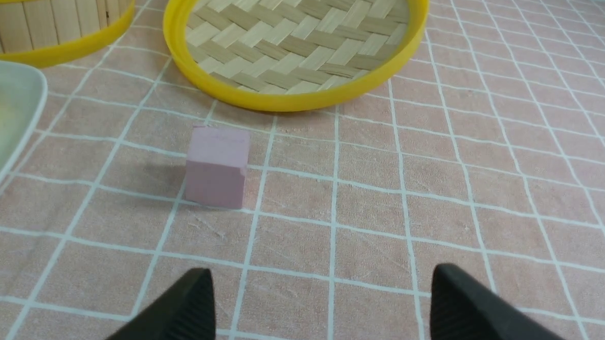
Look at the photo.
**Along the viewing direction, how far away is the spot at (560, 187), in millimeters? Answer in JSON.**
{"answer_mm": 352}

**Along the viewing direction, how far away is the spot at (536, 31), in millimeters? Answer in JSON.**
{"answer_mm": 569}

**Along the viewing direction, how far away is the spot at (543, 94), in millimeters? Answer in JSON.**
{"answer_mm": 454}

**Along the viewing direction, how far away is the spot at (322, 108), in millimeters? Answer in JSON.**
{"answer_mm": 380}

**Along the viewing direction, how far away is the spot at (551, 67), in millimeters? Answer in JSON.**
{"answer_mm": 502}

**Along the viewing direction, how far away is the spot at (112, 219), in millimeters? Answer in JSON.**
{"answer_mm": 267}

